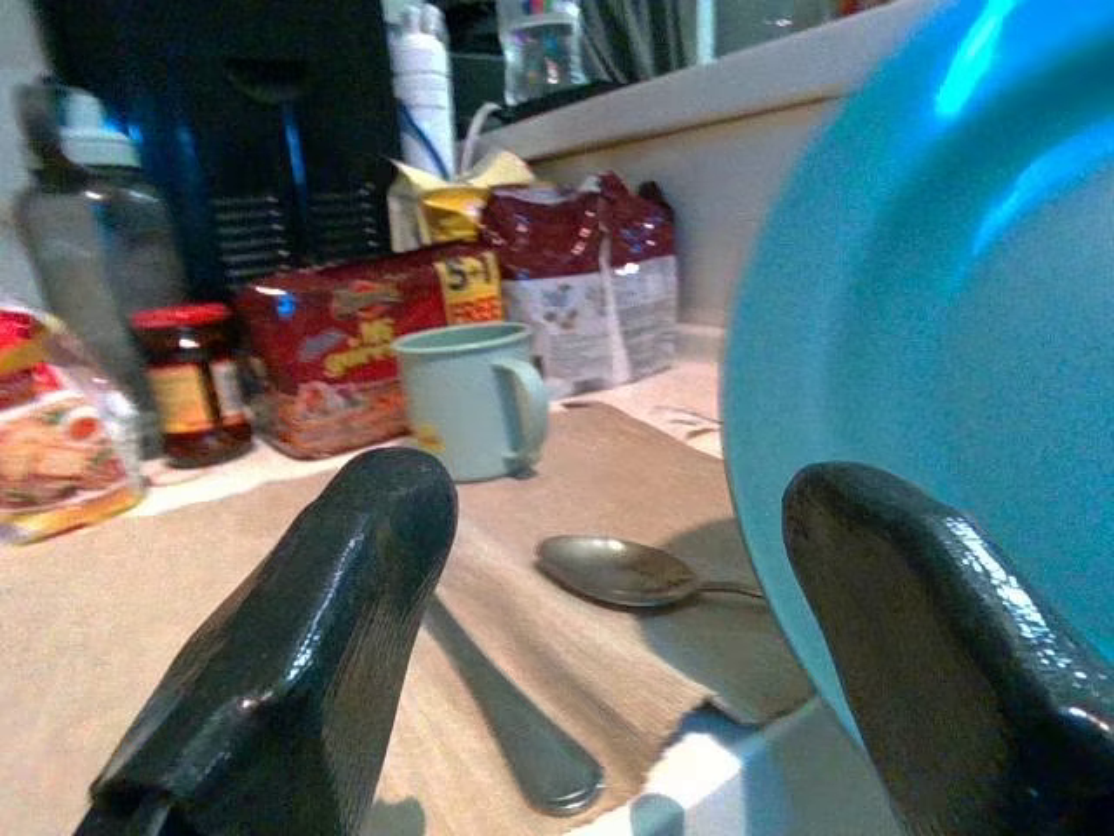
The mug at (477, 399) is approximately 8.1 centimetres in width.
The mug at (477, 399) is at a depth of 39.2 centimetres.
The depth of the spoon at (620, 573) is 28.0 centimetres.
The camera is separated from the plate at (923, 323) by 17.9 centimetres.
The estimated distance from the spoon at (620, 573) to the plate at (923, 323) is 14.9 centimetres.
